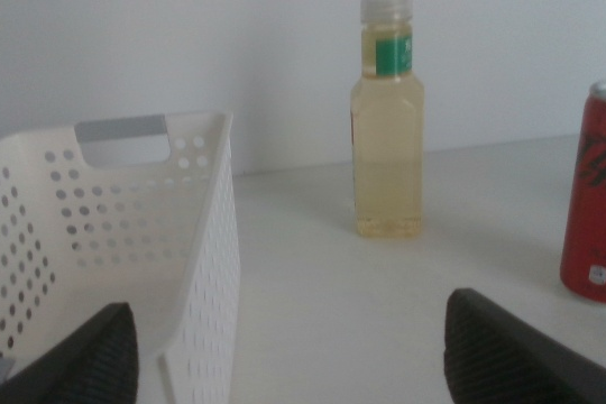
> What left/right and up/down correction puts the bottle near (387, 91) dead ahead of the jaws in millimeters? Answer in a sentence.
The planar move that aligns the end effector with the bottle near (387, 91) is 80 mm to the right and 5 mm up.
